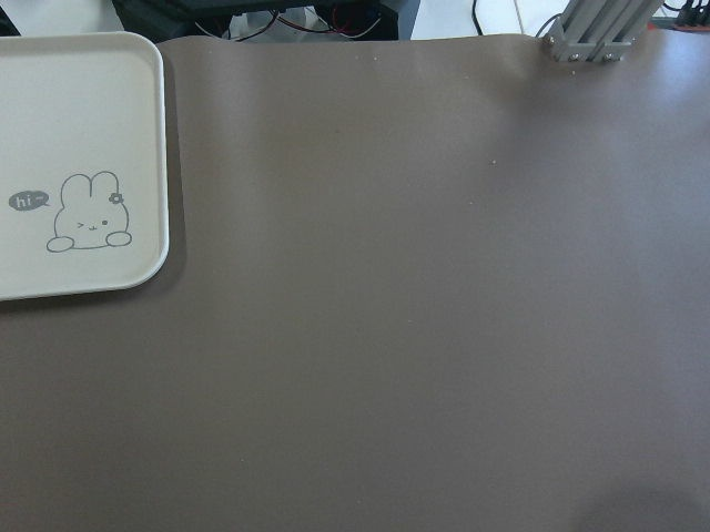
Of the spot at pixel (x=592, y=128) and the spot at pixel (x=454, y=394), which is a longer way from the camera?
Comparing the spot at pixel (x=592, y=128) with the spot at pixel (x=454, y=394), the object at greater depth is the spot at pixel (x=592, y=128).
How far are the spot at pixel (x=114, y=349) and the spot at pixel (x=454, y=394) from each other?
The spot at pixel (x=114, y=349) and the spot at pixel (x=454, y=394) sit about 0.243 m from each other.
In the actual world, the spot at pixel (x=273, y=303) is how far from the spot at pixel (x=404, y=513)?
distance from the spot at pixel (x=273, y=303) to the spot at pixel (x=404, y=513) is roughly 0.171 m
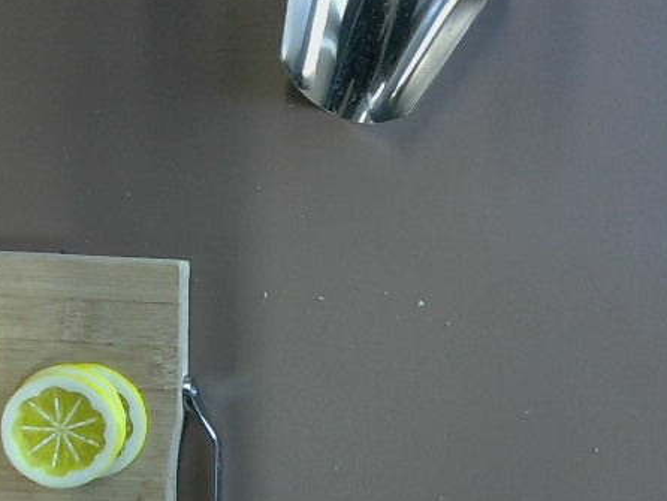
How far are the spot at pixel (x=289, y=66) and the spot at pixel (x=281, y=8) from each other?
The spot at pixel (x=289, y=66) and the spot at pixel (x=281, y=8) sit about 0.038 m from each other.
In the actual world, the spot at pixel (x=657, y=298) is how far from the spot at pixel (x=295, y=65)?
distance from the spot at pixel (x=657, y=298) to the spot at pixel (x=295, y=65) is roughly 0.218 m
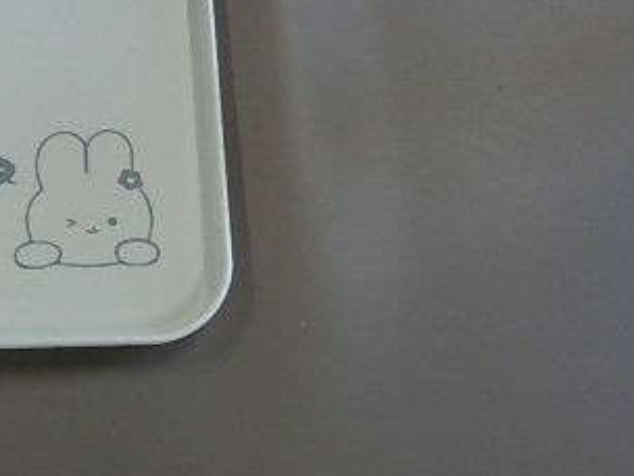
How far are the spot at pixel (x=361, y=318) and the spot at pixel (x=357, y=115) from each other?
The spot at pixel (x=361, y=318) and the spot at pixel (x=357, y=115) sit about 0.095 m from each other.
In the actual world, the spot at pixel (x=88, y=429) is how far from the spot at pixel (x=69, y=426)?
distance from the spot at pixel (x=88, y=429) to the spot at pixel (x=69, y=426) is roughly 0.007 m
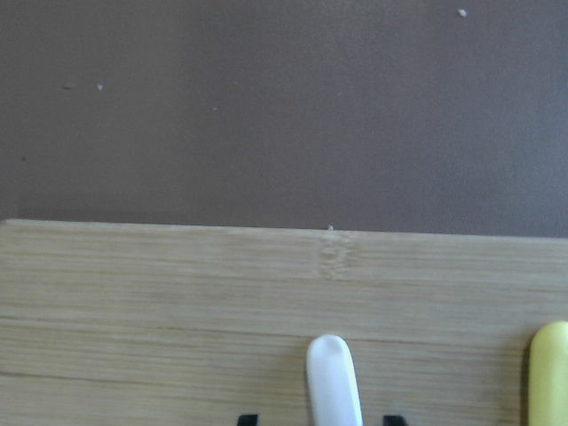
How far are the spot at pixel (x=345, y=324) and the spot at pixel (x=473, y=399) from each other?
The spot at pixel (x=345, y=324) and the spot at pixel (x=473, y=399) sit about 0.055 m from each other.
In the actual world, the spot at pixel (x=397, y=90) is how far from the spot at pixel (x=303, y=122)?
distance from the spot at pixel (x=397, y=90) to the spot at pixel (x=303, y=122) is roughly 0.043 m
